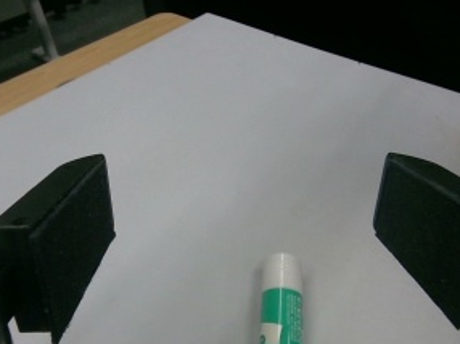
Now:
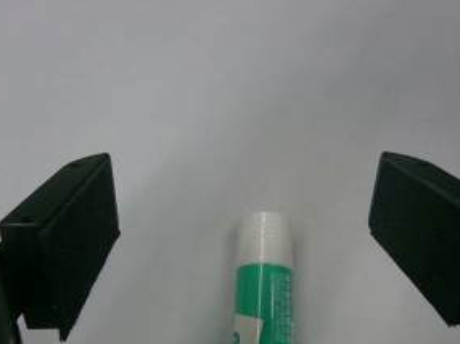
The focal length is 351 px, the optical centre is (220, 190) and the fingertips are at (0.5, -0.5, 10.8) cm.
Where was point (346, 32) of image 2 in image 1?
[339, 125]
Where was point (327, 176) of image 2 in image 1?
[328, 231]
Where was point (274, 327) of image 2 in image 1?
[289, 330]
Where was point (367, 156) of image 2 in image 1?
[360, 219]
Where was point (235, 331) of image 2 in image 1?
[262, 335]
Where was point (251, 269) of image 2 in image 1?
[273, 291]
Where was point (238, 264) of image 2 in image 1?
[263, 289]
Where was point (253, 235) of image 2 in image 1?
[275, 269]
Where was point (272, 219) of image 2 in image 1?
[288, 258]
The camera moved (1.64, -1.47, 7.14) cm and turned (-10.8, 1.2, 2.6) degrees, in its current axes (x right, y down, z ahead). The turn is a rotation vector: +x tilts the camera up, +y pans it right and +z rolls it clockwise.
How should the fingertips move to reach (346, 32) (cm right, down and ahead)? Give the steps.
Same point in image 1: (339, 125)
Lens distortion: small, but the point shifts too little to triangulate reliably
Depth ≈ 26.9 cm
Right of the camera ≈ 9.8 cm
Down from the camera ≈ -12.2 cm
Offset = (right, down, depth) - fingertips = (9.8, -12.2, 26.9) - (0.5, -0.5, 10.8) = (9.3, -11.7, 16.1) cm
Between the fingers? no
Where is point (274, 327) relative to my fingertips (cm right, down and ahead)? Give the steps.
Same point in image 1: (289, 330)
Lens distortion: small
With the camera's turn undone = (289, 330) rotated by (10.8, -1.2, -2.6) degrees = (282, 255)
Parallax in y = 255 - 327 = -72 px
Pixels from centre = 255 - 190 = 65 px
Depth = (focal length * move down - pixels from centre * move ahead) / parallax = (351 * (-1.47) - 65 * 7.14) / (-72) = (-515.97 - 464.1) / (-72) = -980.07 / (-72) = 13.6 cm
Right of the camera = (x - centre x) * depth / focal length = (274 - 220) * 13.6 / 351 = 2.1 cm
Down from the camera = (y - centre y) * depth / focal length = (327 - 190) * 13.6 / 351 = 5.3 cm
Offset = (right, down, depth) - fingertips = (2.1, 5.3, 13.6) - (0.5, -0.5, 10.8) = (1.6, 5.8, 2.8) cm
Between the fingers? no
